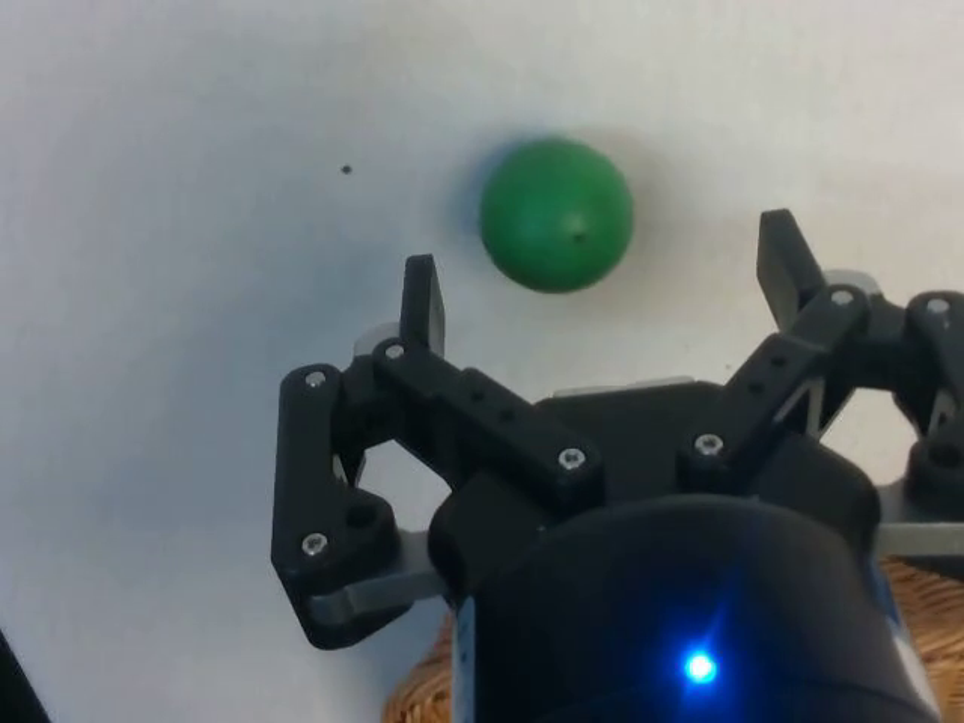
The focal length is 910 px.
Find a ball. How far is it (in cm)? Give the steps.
Location: (556, 216)
Opposite edges: (555, 137), (555, 292)
Size in the image = 292 - 137 = 155 px
Physical size ≈ 4.2 cm
Distance = focal length · physical size / size in the image = 910 · 4.2 / 155 = 24.7 cm
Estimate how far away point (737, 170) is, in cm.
27.6
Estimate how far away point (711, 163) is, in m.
0.275
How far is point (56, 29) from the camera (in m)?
0.249
